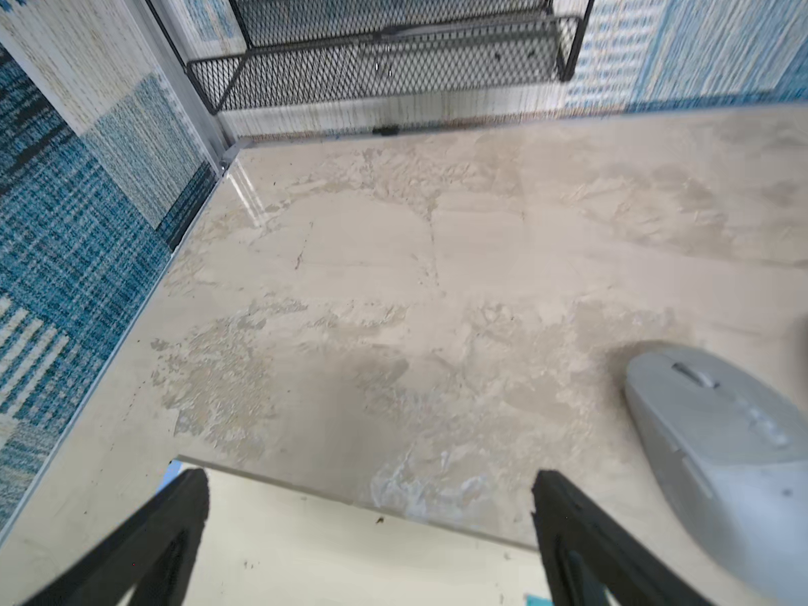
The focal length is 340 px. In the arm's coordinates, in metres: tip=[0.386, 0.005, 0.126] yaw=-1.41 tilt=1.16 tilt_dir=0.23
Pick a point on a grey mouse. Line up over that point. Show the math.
Grey mouse: pixel (751, 474)
Going straight down, the gripper lands at: (407, 535)
Error right in the picture ≈ 0.145 m
Error up in the picture ≈ 0.014 m
Picture right, in the arm's axes = (cos(yaw), sin(yaw)) = (cos(-1.41), sin(-1.41)) = (0.160, -0.987)
Picture up, in the arm's axes = (-sin(yaw), cos(yaw)) = (0.987, 0.160)
Move = error right * picture right + error up * picture up = 0.145 * (0.160, -0.987) + 0.014 * (0.987, 0.160) = (0.037, -0.141) m
New position = tip + move = (0.386, 0.005) + (0.037, -0.141) = (0.423, -0.136) m
Length of the move = sqrt(0.037^2 + (-0.141)^2) = 0.146 m
Lined up before moving (within 0.02 m)? 0.146 >= 0.02, so no
